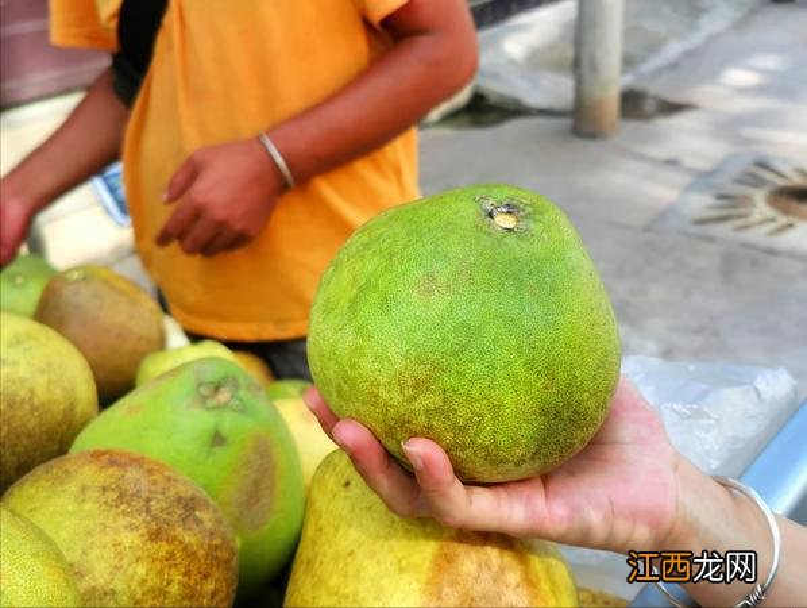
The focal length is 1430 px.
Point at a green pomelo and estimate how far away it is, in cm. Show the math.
Position in the image: (470, 331)
Endpoints: (324, 274), (613, 388)
Size in the image = √((613 − 324)² + (388 − 274)²) = 311 px
Physical size ≈ 17.4 cm
Depth = focal length × physical size / size in the image = 1430 × 17.4 / 311 = 80.0 cm
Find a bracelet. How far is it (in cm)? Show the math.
Position in the image: (277, 160)
Endpoints: (262, 133), (293, 187)
Size in the image = √((293 − 262)² + (187 − 133)²) = 62 px
Physical size ≈ 5.2 cm
Depth = focal length × physical size / size in the image = 1430 × 5.2 / 62 = 119.9 cm
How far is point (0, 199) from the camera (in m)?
1.379
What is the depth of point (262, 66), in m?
1.229
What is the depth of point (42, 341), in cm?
102.7
